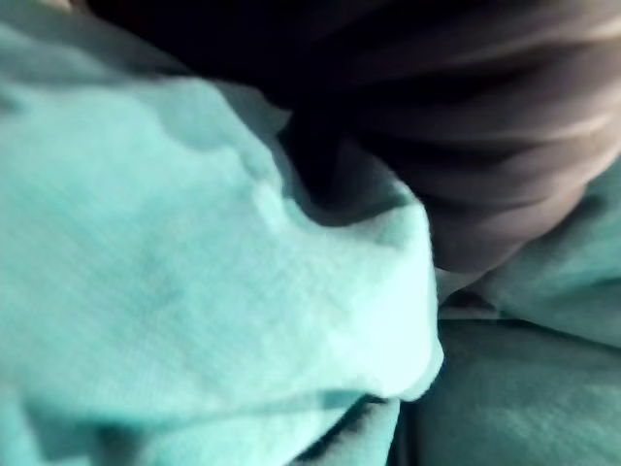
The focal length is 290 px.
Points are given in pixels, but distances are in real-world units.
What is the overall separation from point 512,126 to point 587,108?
0.010 m

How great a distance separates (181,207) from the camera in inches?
1.82

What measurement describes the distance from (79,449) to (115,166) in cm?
3.9

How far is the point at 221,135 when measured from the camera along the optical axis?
0.050 m

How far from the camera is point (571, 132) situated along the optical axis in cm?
4.8

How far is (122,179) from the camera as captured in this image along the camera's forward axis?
41 mm

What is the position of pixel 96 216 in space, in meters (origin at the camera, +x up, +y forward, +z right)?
(0.003, 0.039, -0.030)

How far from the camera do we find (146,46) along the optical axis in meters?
0.056

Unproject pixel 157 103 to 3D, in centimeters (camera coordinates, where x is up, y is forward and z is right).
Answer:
(2.1, 4.5, -2.4)

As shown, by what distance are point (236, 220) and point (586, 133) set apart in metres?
0.060

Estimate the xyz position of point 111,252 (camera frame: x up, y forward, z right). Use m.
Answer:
(-0.001, 0.041, -0.029)

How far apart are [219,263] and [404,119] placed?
0.042 meters

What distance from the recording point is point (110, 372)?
1.54 inches

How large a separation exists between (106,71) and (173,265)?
3.1 centimetres

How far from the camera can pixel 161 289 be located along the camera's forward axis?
4.3 cm

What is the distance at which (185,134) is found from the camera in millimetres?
47

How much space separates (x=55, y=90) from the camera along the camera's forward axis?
0.038 m
